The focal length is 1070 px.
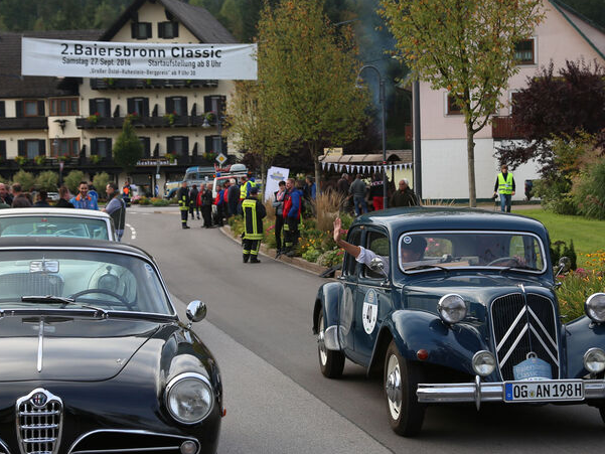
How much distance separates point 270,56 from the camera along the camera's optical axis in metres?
42.2

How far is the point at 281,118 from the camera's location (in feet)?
139

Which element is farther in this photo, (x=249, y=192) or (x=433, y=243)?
(x=249, y=192)

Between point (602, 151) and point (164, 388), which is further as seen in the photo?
point (602, 151)

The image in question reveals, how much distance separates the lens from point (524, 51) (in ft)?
172

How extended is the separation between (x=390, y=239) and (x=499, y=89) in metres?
15.0

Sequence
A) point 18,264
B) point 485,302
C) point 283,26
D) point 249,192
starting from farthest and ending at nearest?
point 283,26
point 249,192
point 485,302
point 18,264

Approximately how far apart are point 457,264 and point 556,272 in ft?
3.08

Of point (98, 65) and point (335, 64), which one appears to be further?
point (335, 64)

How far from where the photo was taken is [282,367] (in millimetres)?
11224

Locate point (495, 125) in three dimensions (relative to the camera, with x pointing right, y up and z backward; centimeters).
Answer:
(903, 475, -4963)

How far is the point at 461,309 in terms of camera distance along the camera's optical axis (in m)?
7.78

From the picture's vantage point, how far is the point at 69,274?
642cm

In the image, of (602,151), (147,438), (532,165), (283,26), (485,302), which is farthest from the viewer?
(532,165)

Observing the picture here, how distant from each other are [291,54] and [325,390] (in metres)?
33.5

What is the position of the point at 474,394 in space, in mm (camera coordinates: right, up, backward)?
(1215, -1179, -7467)

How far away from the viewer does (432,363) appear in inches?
305

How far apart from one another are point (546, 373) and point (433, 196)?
44956 millimetres

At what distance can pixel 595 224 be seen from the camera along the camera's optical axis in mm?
25835

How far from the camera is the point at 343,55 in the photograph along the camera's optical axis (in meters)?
45.3

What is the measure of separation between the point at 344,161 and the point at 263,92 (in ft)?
64.4

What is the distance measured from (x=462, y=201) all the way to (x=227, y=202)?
12595 mm

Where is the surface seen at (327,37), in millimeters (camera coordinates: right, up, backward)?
(1037, 7735, -43770)
